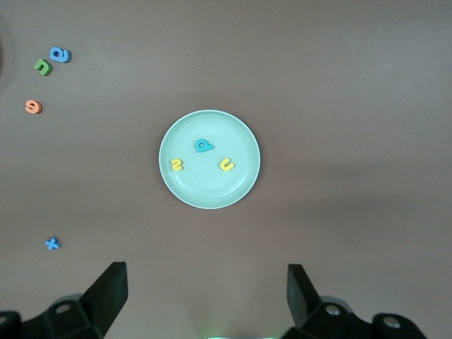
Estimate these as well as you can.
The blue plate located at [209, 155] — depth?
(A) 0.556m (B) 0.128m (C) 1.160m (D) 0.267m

A

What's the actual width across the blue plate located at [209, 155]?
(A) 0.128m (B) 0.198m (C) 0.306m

B

